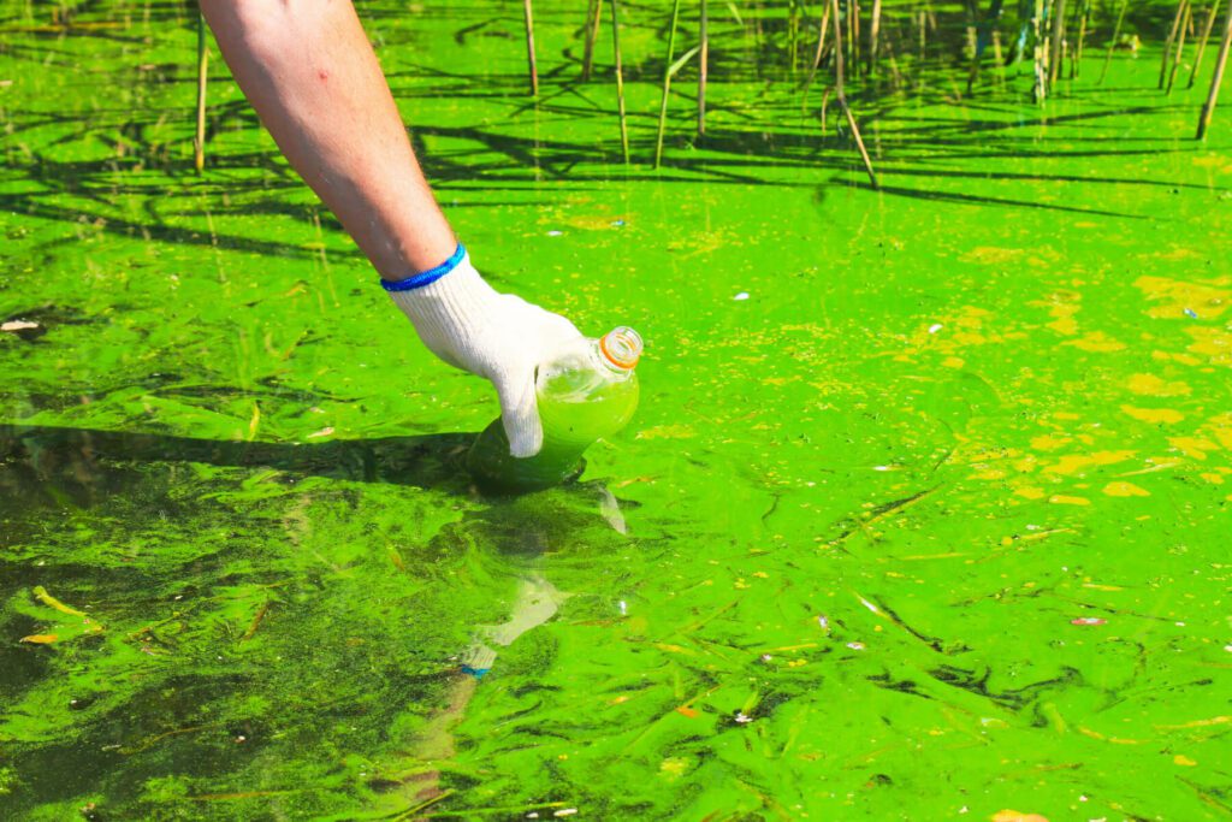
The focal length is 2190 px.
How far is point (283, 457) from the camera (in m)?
2.016
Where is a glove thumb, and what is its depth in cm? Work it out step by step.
Pixel: (520, 413)
Endpoints: (515, 371), (526, 456)
Size in the image = √((526 − 515)² + (456 − 371)²) = 86 px
True size ≈ 7.5 cm
Depth = focal length × true size / size in the image = 2190 × 7.5 / 86 = 191.0 cm
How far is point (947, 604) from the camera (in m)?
1.768
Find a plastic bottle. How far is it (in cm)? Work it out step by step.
Pixel: (566, 413)
Endpoints: (489, 489), (640, 338)
Size in the image = √((640 − 489)² + (489 − 338)²) = 214 px
True size ≈ 18.8 cm
Depth = focal length × true size / size in the image = 2190 × 18.8 / 214 = 192.4 cm
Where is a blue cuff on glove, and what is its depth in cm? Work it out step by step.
Pixel: (426, 275)
Endpoints: (386, 290), (465, 255)
Size in the image = √((465 − 386)² + (290 − 255)²) = 86 px
True size ≈ 7.3 cm
Depth = focal length × true size / size in the image = 2190 × 7.3 / 86 = 185.9 cm
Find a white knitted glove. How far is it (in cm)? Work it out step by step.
Pixel: (486, 338)
Endpoints: (425, 271), (542, 447)
Size in the image = √((542 − 425)² + (447 − 271)²) = 211 px
True size ≈ 18.1 cm
Depth = focal length × true size / size in the image = 2190 × 18.1 / 211 = 187.9 cm
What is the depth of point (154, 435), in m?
2.059
